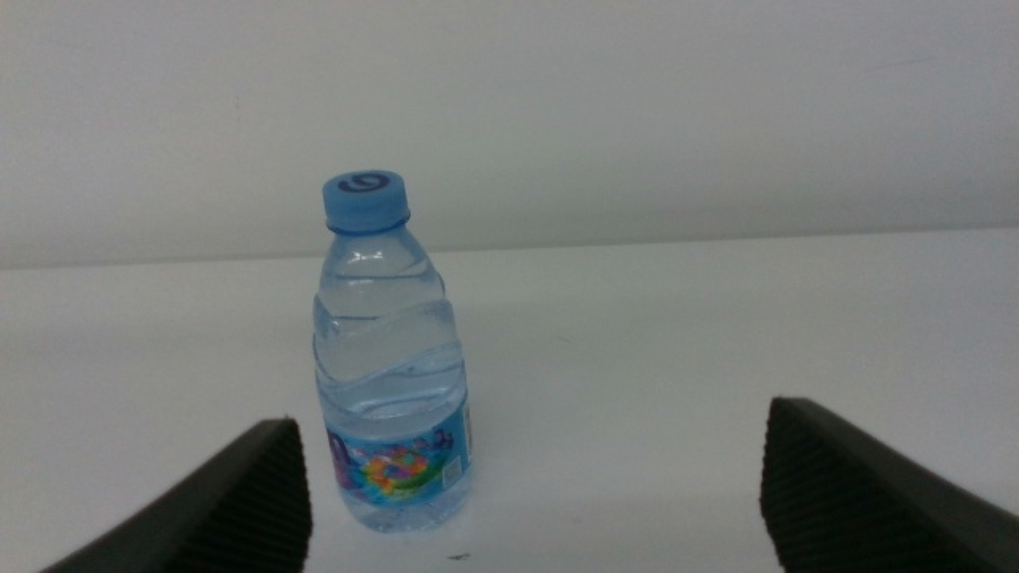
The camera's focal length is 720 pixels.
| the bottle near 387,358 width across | 6.0 cm. |
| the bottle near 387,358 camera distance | 28.9 cm. |
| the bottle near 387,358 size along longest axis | 16.1 cm. |
